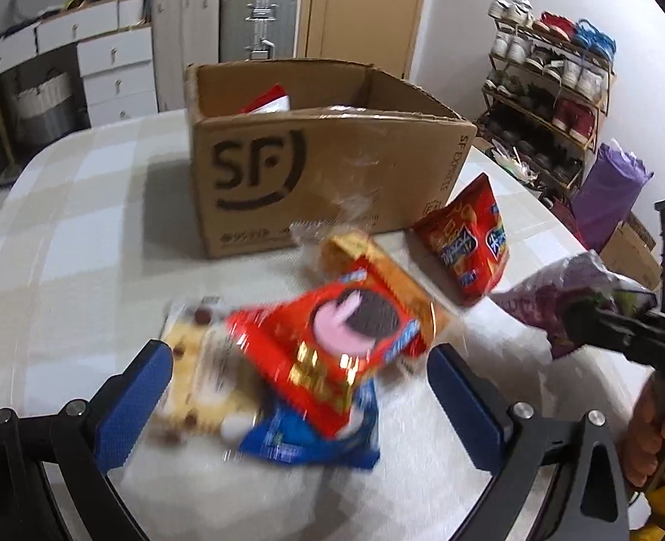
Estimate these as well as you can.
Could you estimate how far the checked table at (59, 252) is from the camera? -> approx. 183 millimetres
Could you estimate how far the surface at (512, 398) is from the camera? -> approx. 165 millimetres
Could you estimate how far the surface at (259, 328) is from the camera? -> approx. 125 millimetres
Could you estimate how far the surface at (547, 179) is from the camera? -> approx. 1318 millimetres
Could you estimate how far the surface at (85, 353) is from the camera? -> approx. 138 millimetres
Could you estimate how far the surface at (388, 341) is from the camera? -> approx. 128 millimetres
